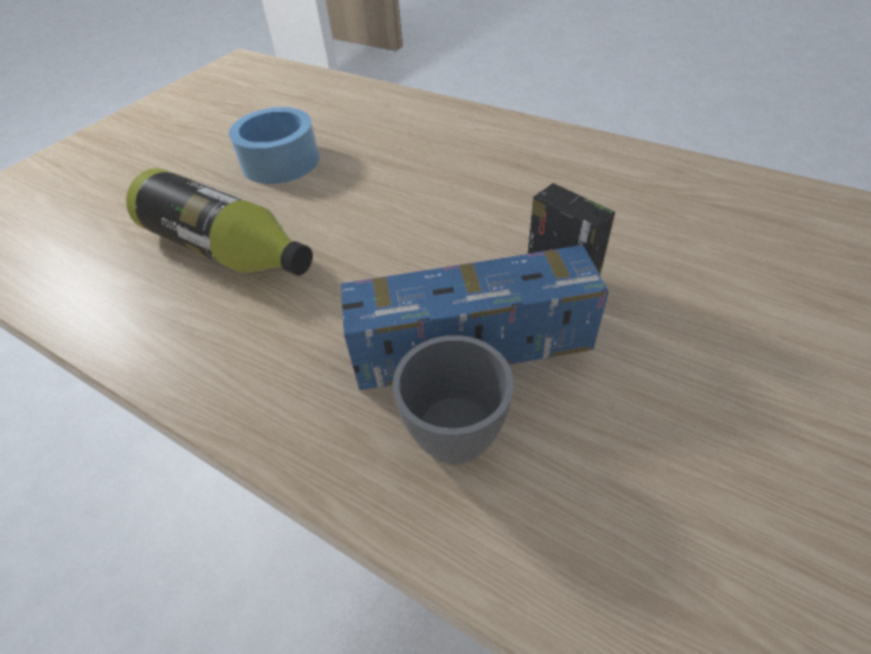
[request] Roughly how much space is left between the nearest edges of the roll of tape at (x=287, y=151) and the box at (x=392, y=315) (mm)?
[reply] around 281 mm
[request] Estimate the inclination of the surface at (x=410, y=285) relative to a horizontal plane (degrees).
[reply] around 0°
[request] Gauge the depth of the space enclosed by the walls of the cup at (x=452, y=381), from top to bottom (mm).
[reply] around 58 mm
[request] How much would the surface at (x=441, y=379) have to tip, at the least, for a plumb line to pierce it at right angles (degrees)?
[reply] around 76°
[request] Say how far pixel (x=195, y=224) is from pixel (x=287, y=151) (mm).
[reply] around 169 mm
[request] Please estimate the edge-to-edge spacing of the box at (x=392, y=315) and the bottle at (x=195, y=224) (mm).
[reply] around 83 mm
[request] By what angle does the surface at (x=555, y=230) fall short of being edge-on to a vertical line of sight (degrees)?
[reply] around 0°
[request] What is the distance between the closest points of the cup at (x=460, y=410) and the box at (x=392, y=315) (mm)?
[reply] around 13 mm
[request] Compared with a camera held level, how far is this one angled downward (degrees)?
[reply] around 48°
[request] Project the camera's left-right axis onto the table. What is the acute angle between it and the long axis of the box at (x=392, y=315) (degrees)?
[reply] around 10°
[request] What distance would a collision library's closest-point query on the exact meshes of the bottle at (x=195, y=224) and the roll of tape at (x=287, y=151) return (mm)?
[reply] around 76 mm
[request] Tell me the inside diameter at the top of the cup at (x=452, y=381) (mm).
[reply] around 73 mm
